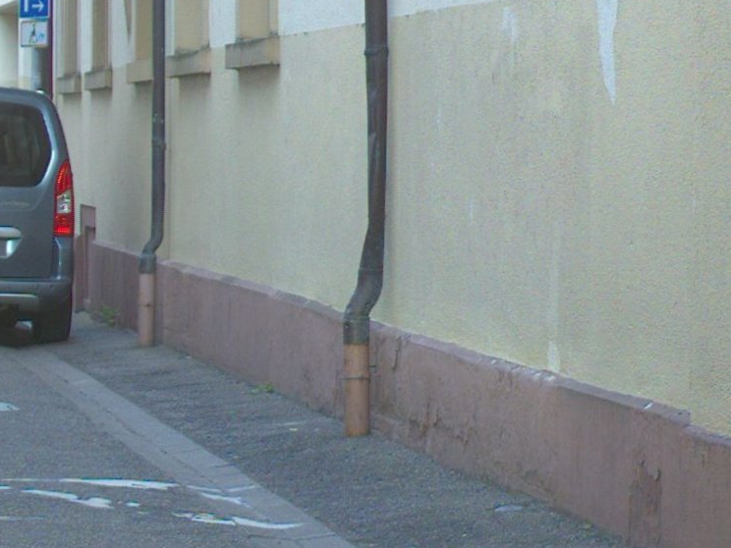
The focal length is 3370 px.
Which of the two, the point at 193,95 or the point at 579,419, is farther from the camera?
the point at 193,95

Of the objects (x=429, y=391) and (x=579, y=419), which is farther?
(x=429, y=391)

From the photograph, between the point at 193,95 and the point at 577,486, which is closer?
the point at 577,486

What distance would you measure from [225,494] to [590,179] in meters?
2.42

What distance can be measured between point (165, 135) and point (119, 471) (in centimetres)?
1076

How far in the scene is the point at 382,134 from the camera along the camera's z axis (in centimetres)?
1511

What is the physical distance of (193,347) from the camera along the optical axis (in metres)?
21.8

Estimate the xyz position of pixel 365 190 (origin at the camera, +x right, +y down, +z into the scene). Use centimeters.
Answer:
(0, -39, 1561)

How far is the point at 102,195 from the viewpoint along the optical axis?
23176 mm

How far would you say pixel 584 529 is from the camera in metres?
10.9

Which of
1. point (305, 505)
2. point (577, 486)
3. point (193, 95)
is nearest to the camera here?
point (577, 486)

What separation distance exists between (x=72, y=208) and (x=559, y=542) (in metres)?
12.8

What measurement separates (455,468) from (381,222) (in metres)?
2.30

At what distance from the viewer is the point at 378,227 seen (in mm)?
15255

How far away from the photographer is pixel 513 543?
423 inches

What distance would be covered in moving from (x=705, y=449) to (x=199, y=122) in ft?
41.1

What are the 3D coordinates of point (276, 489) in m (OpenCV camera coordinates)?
(-0.34, 0.82, 12.87)

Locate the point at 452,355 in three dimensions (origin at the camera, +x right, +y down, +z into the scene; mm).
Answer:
(345, 319, 13360)

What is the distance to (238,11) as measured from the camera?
1996 centimetres

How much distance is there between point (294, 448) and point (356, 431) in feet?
2.02

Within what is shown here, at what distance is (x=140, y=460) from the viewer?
46.0 ft

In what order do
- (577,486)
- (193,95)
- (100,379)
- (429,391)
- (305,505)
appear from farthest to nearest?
(193,95), (100,379), (429,391), (305,505), (577,486)

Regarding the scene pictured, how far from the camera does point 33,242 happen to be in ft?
75.6
